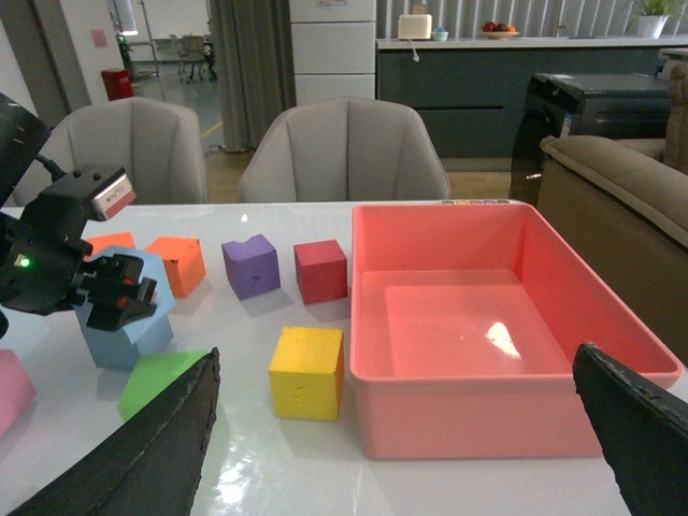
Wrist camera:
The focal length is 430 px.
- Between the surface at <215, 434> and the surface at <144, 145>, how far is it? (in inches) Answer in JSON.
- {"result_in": 35}
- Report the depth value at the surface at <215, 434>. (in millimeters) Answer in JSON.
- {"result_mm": 395}
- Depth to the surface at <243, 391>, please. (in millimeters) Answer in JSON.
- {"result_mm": 439}
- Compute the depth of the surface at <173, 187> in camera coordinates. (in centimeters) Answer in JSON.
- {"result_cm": 102}
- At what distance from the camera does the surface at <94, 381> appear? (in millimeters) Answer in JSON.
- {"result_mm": 454}
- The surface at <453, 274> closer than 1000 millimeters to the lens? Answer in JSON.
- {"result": true}
